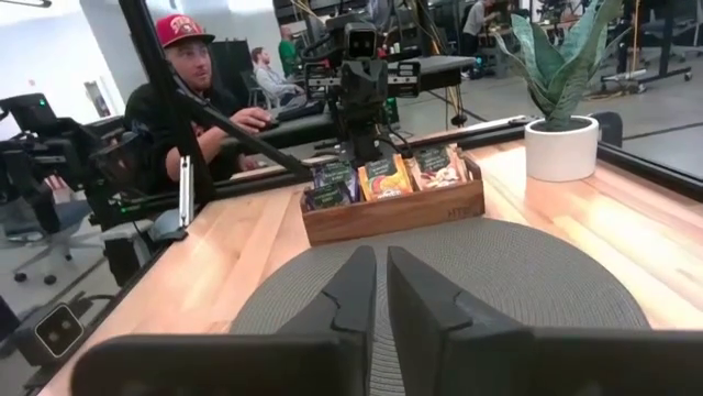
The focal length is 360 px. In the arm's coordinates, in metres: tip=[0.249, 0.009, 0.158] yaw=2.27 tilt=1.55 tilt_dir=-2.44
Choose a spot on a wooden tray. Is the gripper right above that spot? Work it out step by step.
Wooden tray: pixel (435, 207)
Where the gripper would land: below the image
Offset right in the image ≈ 0.079 m
Offset up in the image ≈ 0.345 m
Image right, in the arm's axes = (cos(yaw), sin(yaw)) = (cos(2.27), sin(2.27)) = (-0.644, 0.765)
Image up, in the arm's axes = (-sin(yaw), cos(yaw)) = (-0.765, -0.644)
Move = offset right × image right + offset up × image up = 0.079 × (-0.644, 0.765) + 0.345 × (-0.765, -0.644) = (-0.315, -0.162) m
New position = tip + move = (0.249, 0.009) + (-0.315, -0.162) = (-0.066, -0.153) m
Length of the move = √((-0.315)² + (-0.162)²) = 0.354 m
Lined up (within 0.02 m)? 0.354 ≥ 0.02, so no
